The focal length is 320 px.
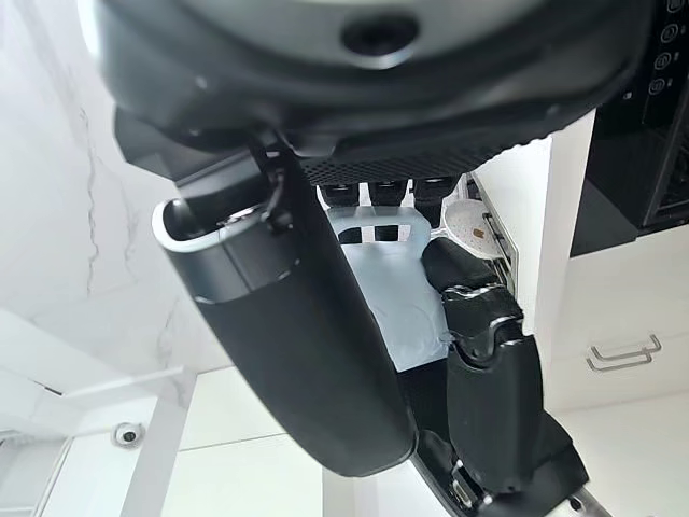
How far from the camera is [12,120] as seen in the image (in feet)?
2.365

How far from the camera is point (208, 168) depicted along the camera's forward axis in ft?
0.199

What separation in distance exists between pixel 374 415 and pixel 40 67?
3.177 ft

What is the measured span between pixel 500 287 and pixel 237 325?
0.095 m

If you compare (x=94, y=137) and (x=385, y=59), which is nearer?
(x=385, y=59)

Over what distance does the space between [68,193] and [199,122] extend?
1082mm

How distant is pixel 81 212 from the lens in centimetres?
89.7

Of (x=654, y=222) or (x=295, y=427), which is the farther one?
(x=654, y=222)

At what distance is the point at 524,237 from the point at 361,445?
440 millimetres

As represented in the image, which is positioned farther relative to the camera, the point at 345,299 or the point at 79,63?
the point at 79,63

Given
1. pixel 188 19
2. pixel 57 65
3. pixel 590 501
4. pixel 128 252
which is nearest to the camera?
pixel 188 19

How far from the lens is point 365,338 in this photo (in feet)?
0.257

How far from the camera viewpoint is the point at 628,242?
1.514 feet

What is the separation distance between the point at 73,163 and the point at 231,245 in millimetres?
1015

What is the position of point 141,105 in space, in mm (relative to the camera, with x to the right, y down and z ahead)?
(-32, -25, 51)

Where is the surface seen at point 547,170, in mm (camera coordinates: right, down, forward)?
(213, -102, 340)

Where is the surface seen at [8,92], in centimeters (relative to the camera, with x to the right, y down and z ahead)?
(-72.3, -37.8, 68.1)

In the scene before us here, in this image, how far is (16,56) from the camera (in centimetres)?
63.9

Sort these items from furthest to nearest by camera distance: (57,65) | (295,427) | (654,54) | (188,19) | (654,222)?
(57,65)
(654,222)
(654,54)
(295,427)
(188,19)

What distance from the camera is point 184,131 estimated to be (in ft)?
0.178

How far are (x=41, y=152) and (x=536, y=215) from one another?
1057 mm

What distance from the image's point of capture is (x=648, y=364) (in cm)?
74.7

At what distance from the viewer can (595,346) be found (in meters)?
0.679
